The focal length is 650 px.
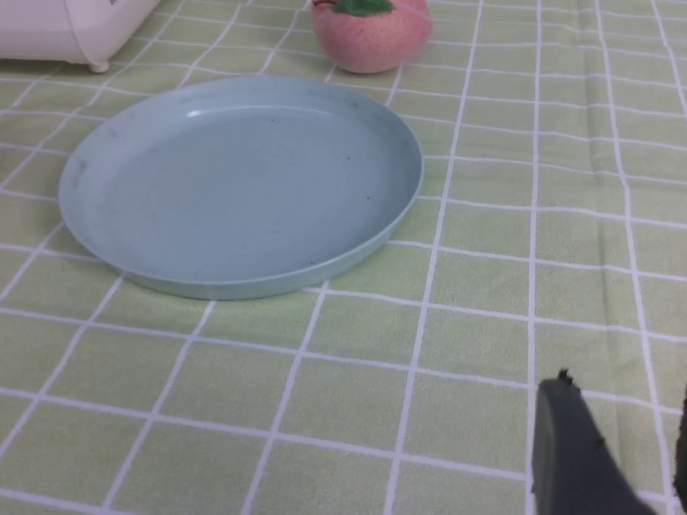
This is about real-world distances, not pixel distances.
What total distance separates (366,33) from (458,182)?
4.90 inches

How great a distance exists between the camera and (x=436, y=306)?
0.290m

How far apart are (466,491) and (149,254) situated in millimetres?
186

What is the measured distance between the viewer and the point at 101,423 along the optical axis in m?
0.253

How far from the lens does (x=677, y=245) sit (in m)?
0.313

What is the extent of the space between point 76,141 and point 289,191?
0.471 ft

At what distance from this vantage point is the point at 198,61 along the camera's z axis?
1.576ft

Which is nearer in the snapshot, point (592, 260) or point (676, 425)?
point (676, 425)

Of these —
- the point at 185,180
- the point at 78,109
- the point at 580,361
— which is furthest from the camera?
the point at 78,109

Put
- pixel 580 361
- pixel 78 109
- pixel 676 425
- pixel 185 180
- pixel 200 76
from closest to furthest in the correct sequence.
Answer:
pixel 676 425
pixel 580 361
pixel 185 180
pixel 78 109
pixel 200 76

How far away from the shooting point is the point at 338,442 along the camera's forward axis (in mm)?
241

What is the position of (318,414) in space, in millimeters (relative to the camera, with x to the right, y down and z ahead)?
(-10, 61, 251)

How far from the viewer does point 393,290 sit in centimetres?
29.9

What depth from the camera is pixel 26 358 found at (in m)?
0.279

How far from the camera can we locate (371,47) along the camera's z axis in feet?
1.385

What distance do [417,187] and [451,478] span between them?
148 millimetres

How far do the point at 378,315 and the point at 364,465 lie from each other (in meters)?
0.074

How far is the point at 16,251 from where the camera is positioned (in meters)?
0.331

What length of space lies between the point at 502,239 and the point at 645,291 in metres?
0.071

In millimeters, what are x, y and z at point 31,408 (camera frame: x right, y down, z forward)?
(-122, 59, 260)

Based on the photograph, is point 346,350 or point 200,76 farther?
point 200,76

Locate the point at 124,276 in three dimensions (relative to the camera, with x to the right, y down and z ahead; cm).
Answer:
(-10.3, 0.9, 31.4)

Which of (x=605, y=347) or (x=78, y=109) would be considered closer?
(x=605, y=347)
